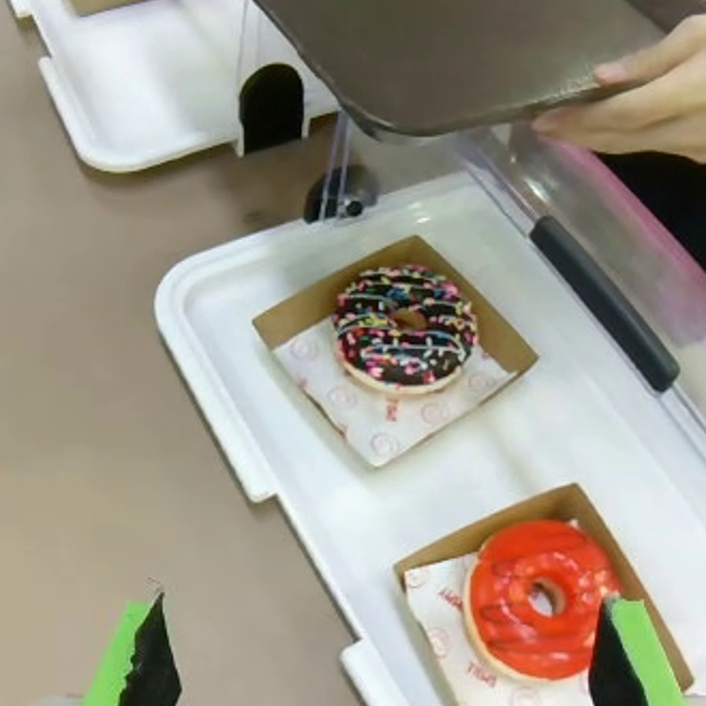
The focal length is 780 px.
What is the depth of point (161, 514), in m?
0.451
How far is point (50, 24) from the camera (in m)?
0.660
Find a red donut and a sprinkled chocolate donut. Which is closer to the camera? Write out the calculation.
Red donut: pixel (529, 559), depth: about 41.9 cm
Sprinkled chocolate donut: pixel (405, 324), depth: about 49.3 cm
Comparison: 41.9 < 49.3
Closer to the camera: red donut
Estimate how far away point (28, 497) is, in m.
0.444
